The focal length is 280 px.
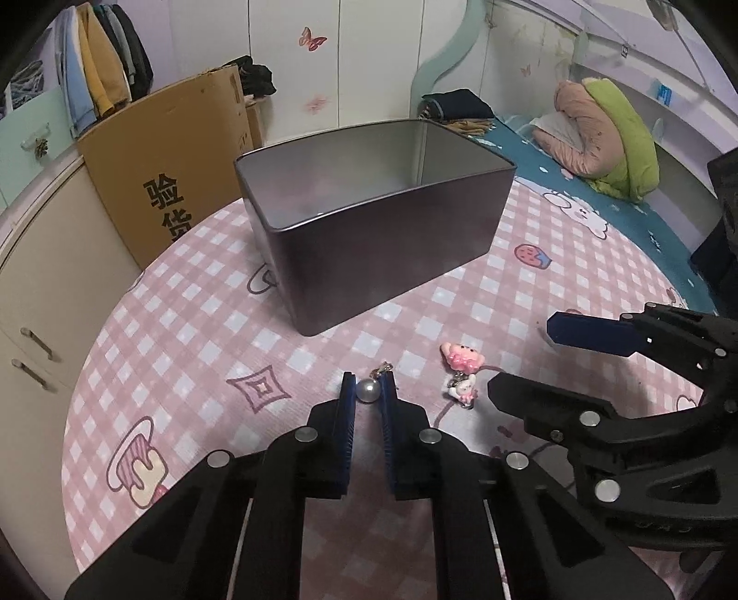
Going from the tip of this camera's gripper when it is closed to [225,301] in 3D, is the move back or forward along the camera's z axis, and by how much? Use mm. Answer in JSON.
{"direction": "forward", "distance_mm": 29}

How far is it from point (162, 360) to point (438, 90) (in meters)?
1.614

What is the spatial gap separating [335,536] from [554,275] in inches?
8.15

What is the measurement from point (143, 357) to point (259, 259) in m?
0.103

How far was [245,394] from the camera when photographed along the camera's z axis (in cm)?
12.5

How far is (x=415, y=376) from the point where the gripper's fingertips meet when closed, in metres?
0.022

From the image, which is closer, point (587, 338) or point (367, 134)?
point (587, 338)

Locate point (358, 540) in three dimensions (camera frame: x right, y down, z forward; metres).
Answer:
(-0.005, 0.093, 0.088)

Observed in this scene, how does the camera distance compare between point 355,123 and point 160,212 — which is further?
point 355,123

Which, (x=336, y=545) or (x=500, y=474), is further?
(x=336, y=545)

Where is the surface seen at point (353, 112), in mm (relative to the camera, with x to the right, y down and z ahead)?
(-86, -982, 1180)

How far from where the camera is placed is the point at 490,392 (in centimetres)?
10.9

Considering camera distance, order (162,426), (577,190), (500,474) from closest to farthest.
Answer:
(500,474), (162,426), (577,190)

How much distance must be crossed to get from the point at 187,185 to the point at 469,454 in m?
0.815

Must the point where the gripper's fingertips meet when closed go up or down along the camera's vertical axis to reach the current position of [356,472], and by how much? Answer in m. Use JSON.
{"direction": "down", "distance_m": 0.033}

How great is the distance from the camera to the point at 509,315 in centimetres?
15.5

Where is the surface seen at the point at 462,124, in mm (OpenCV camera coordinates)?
(420, -848, 1064)

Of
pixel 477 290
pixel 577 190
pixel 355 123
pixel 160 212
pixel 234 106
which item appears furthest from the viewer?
pixel 355 123

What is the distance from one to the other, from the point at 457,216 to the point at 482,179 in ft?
0.080

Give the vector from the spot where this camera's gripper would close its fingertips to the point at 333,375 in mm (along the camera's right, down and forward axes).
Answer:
(-18, -3, 2)

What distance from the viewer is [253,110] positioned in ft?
2.590

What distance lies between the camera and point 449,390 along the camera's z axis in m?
0.129

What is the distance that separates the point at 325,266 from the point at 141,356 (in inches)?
5.27

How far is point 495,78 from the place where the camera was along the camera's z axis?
109.8cm

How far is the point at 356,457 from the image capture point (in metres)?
0.110

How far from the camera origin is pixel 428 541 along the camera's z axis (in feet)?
0.284

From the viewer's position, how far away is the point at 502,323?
5.96 inches
